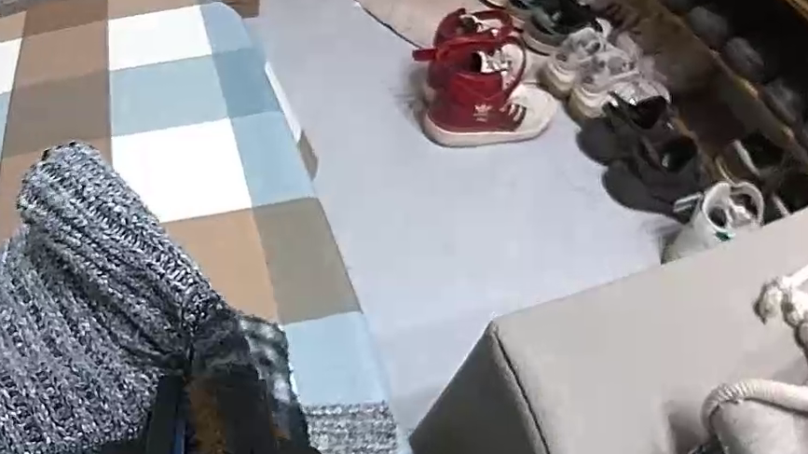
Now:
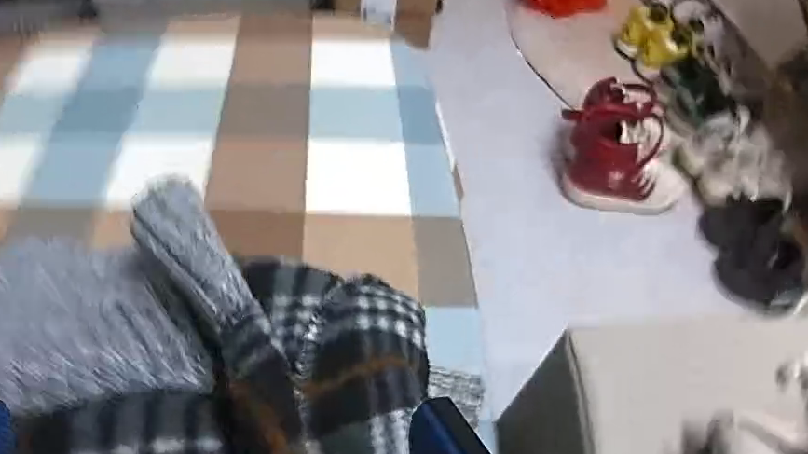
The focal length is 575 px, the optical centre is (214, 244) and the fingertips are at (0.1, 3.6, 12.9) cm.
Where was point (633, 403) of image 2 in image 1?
[597, 398]
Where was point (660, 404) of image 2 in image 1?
[630, 390]
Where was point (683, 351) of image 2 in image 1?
[640, 313]
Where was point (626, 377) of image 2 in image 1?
[581, 368]
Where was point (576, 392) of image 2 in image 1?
[518, 399]
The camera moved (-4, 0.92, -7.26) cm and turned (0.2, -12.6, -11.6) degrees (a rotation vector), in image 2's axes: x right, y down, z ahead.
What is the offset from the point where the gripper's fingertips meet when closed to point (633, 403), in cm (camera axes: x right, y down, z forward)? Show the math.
Same point in image 1: (597, 398)
Lens distortion: too large to triangulate
Depth ≈ 19.8 cm
Right of the camera ≈ 18.5 cm
Down from the camera ≈ 7.0 cm
From the fingertips = (right, down, depth) - fingertips = (18.5, 7.0, 19.8) - (0.1, 3.6, 12.9) = (18.4, 3.4, 6.9) cm
Between the fingers? no
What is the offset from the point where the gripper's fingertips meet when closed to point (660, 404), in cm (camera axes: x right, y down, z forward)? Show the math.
Same point in image 1: (630, 390)
Lens distortion: too large to triangulate
Depth ≈ 19.4 cm
Right of the camera ≈ 20.1 cm
Down from the camera ≈ 7.2 cm
From the fingertips = (right, down, depth) - fingertips = (20.1, 7.2, 19.4) - (0.1, 3.6, 12.9) = (20.0, 3.6, 6.5) cm
Between the fingers? no
